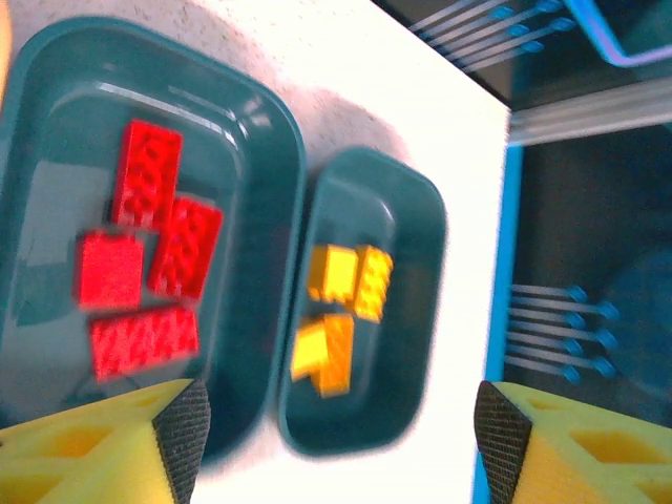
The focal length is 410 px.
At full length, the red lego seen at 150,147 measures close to 6.5 centimetres.
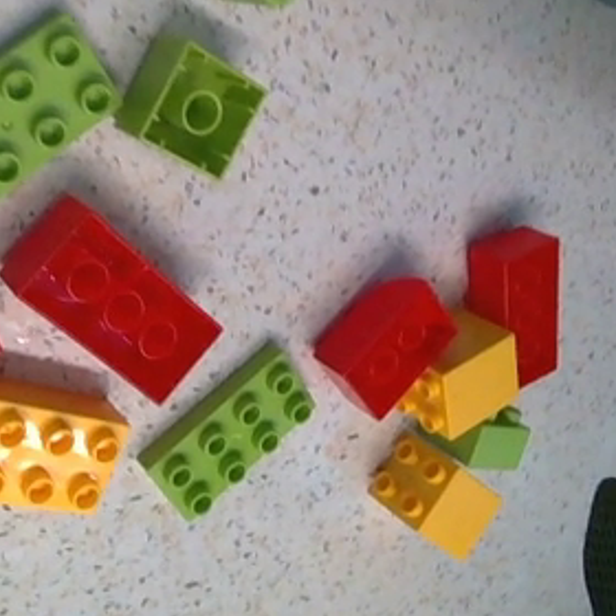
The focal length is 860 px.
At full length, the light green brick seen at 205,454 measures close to 6.1 centimetres.
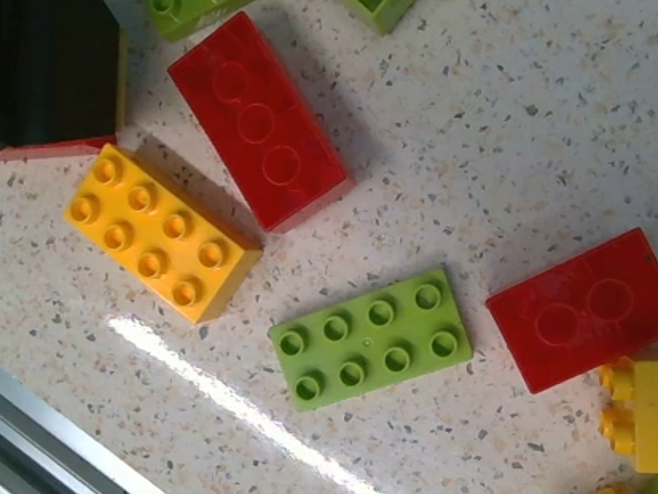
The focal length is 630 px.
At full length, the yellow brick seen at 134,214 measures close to 6.4 centimetres.
